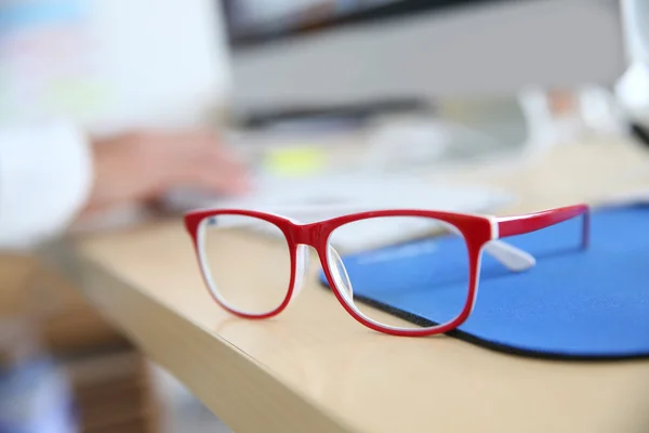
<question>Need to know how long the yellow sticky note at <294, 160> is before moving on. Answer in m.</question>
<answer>Best guess, 0.061 m.</answer>
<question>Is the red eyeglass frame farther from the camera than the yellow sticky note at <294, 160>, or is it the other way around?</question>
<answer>Looks like the yellow sticky note.</answer>
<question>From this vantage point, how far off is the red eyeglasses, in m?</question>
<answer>The camera is 0.480 m from the red eyeglasses.</answer>
